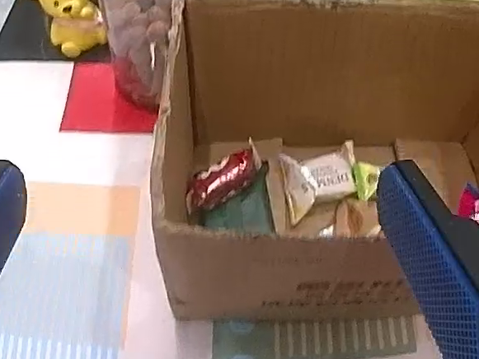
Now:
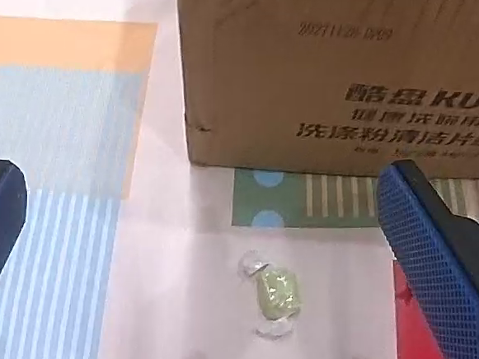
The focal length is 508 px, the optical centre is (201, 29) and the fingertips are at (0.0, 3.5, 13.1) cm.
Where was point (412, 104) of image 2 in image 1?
[354, 288]
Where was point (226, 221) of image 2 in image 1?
out of view
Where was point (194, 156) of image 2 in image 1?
[177, 314]
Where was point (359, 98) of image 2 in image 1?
[308, 289]
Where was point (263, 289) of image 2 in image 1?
out of view
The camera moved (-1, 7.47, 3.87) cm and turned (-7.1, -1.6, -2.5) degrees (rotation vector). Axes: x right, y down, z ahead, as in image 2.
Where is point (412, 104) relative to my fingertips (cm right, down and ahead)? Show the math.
In image 1: (354, 288)
Lens distortion: too large to triangulate
Depth ~ 19.8 cm
Right of the camera ~ 8.8 cm
Down from the camera ~ 3.1 cm
From the fingertips = (right, down, depth) - fingertips = (8.8, 3.1, 19.8) - (0.0, 3.5, 13.1) = (8.8, -0.4, 6.7) cm
Between the fingers? no
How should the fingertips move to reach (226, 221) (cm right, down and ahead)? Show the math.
In image 1: out of view, so can't triangulate
Depth ~ 25.0 cm
Right of the camera ~ 1.3 cm
Down from the camera ~ 10.0 cm
From the fingertips = (right, down, depth) - fingertips = (1.3, 10.0, 25.0) - (0.0, 3.5, 13.1) = (1.3, 6.5, 11.9) cm
Between the fingers? no
